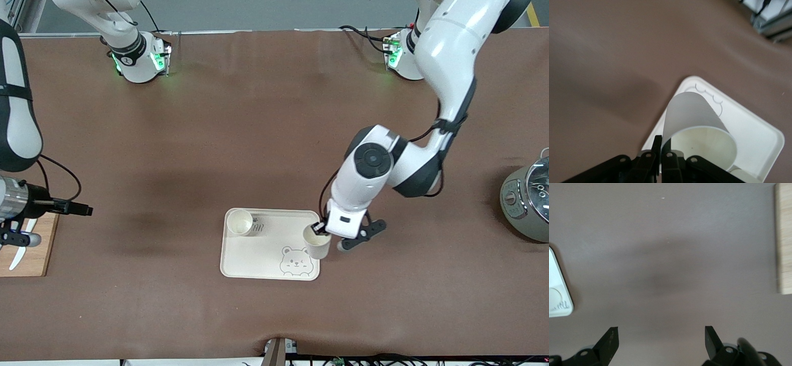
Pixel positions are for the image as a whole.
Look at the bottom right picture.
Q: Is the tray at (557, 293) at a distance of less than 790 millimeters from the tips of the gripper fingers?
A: yes
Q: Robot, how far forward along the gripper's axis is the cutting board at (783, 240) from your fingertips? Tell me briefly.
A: Approx. 157 millimeters.
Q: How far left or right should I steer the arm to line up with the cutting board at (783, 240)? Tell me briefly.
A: Roughly 251 millimeters right for the cutting board at (783, 240).
